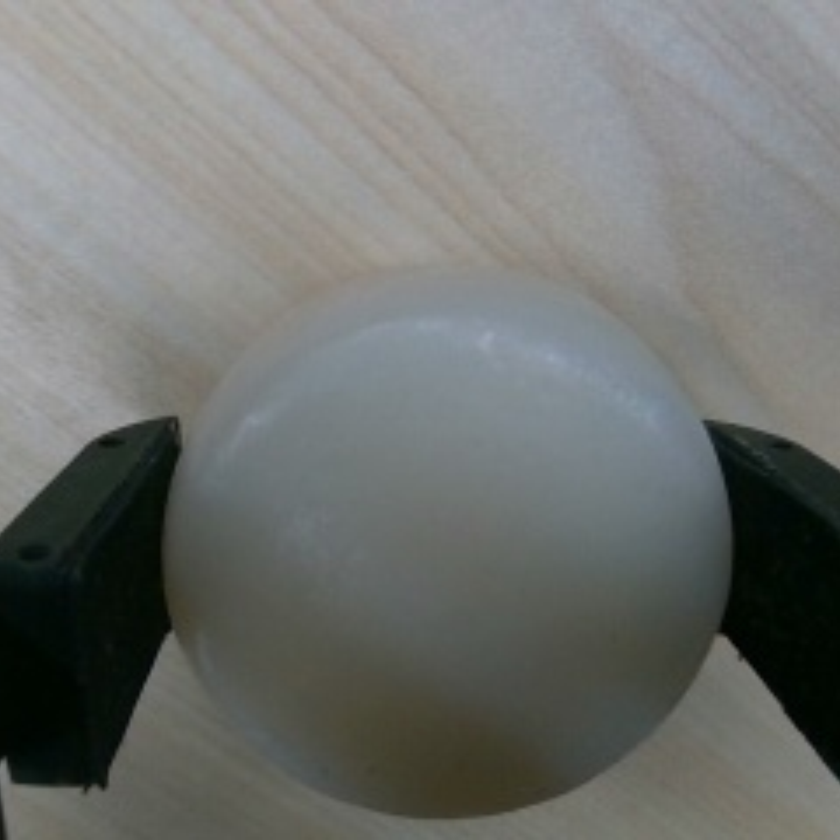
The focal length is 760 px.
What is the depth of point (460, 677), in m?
0.081
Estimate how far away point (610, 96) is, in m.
0.104
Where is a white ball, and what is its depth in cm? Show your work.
Position in the image: (449, 526)
Endpoints: (166, 544), (729, 544)
Span in the image = 729 - 166 = 563 px
Real span ≈ 6.1 cm
Depth = focal length * real span / span in the image = 760 * 6.1 / 563 = 8.2 cm
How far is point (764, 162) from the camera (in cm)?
10.7
